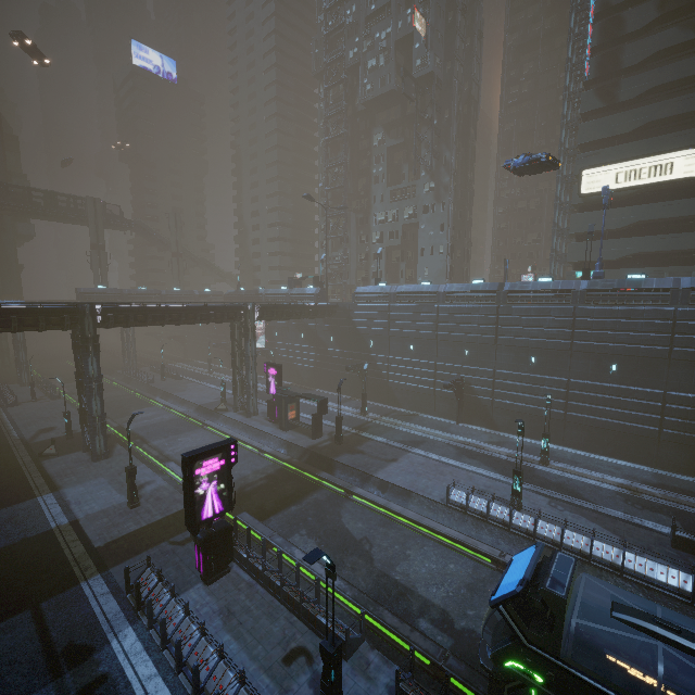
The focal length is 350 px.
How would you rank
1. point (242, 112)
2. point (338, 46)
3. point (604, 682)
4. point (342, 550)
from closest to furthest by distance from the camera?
point (604, 682)
point (342, 550)
point (338, 46)
point (242, 112)

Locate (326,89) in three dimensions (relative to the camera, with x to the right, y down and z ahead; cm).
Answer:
(-351, -4277, 5762)

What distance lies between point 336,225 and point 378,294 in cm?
2364

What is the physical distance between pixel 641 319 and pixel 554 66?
5846cm

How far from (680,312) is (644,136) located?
70.5ft

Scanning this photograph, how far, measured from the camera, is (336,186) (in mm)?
58094

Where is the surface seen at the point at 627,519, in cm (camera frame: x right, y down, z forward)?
(1598, 984, 1986)

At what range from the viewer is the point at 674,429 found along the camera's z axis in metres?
25.0

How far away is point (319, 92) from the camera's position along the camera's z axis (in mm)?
61812

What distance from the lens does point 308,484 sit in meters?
25.5

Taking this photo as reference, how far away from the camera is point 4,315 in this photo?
21891 millimetres

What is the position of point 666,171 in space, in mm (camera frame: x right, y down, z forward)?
(29321, -16234, 31969)

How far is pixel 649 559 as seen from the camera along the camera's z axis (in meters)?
15.8

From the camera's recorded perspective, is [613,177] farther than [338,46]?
No

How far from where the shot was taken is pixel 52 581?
15281 mm

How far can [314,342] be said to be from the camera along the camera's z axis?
48.7m

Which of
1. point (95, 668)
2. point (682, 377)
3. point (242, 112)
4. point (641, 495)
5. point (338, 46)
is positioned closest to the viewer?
point (95, 668)

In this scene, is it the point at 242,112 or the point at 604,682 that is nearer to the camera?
the point at 604,682

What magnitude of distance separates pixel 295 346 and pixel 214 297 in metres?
27.4

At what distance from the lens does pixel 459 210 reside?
176 feet

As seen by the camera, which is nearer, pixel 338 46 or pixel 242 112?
pixel 338 46

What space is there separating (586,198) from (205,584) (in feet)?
150

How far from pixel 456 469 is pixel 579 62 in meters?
46.6
